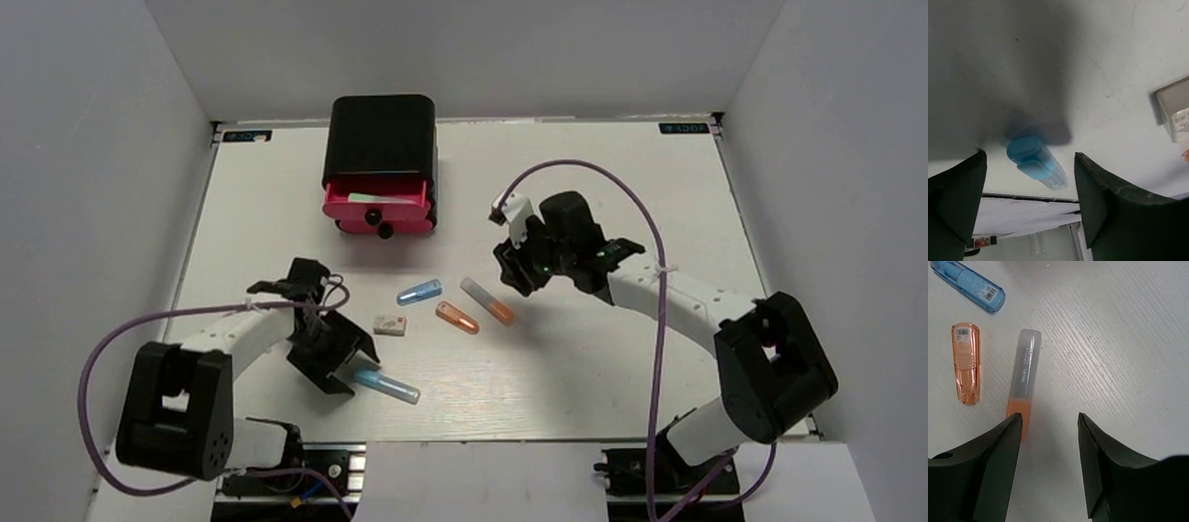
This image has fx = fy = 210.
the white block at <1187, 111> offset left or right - 0.083 metres right
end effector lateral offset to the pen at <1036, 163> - 0.005 metres right
